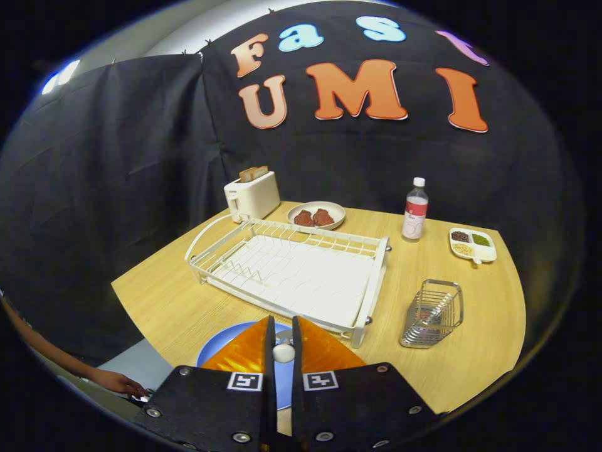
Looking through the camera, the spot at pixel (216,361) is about 7.4 cm away.
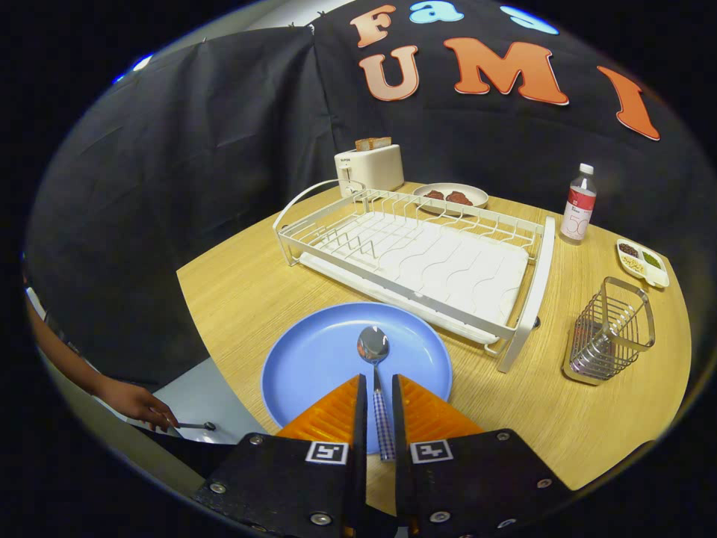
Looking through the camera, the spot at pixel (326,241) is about 46.7 cm away.
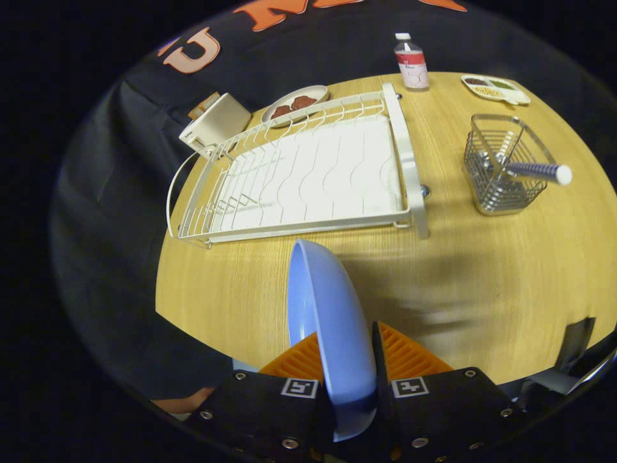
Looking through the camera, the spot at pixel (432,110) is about 28.6 cm away.
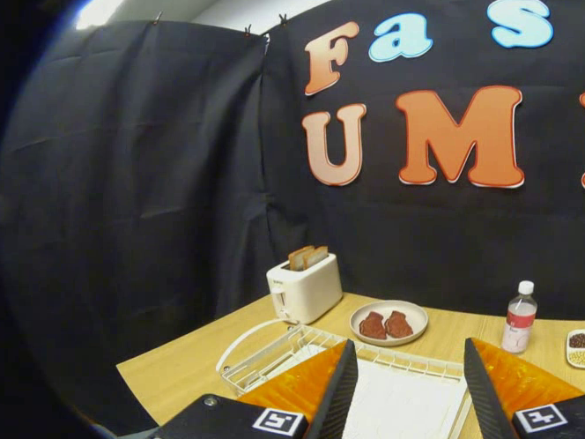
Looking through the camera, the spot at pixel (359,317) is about 68.6 cm away.
